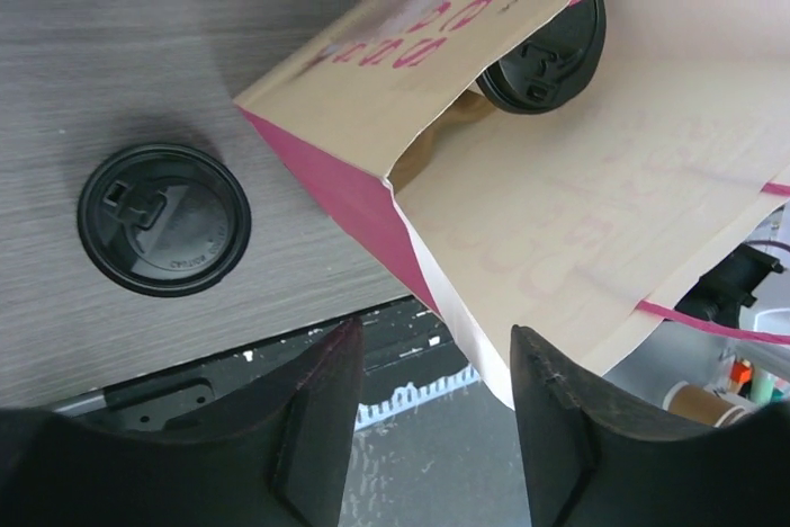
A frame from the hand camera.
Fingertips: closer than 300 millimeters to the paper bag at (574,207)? Yep.
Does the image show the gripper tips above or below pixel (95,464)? Above.
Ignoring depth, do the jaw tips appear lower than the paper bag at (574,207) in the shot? Yep.
